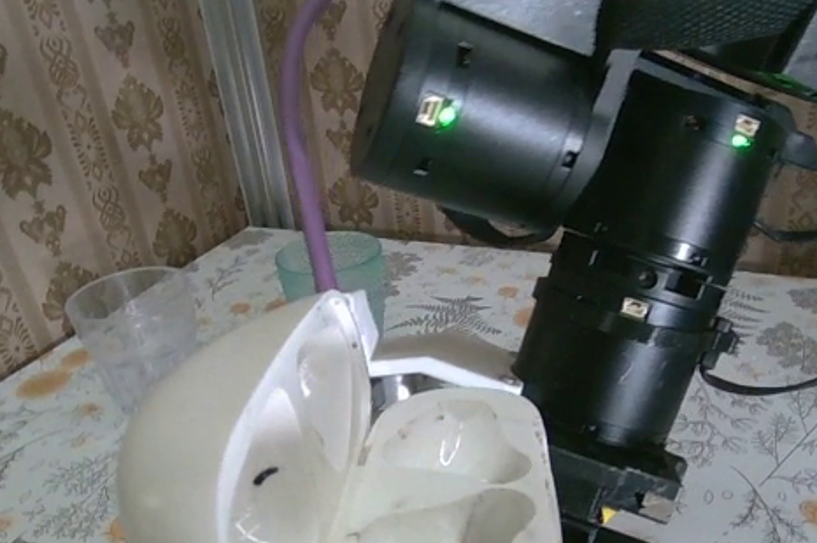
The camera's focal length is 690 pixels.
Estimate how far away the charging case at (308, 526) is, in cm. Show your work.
Real span: about 3.7 cm
Endpoints: (123, 526), (558, 526)
Span in pixels = 558 - 123 = 435 px
Depth = focal length * real span / span in pixels = 690 * 3.7 / 435 = 5.9 cm
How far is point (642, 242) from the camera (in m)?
0.196
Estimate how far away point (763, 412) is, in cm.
45.6
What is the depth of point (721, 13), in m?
0.163
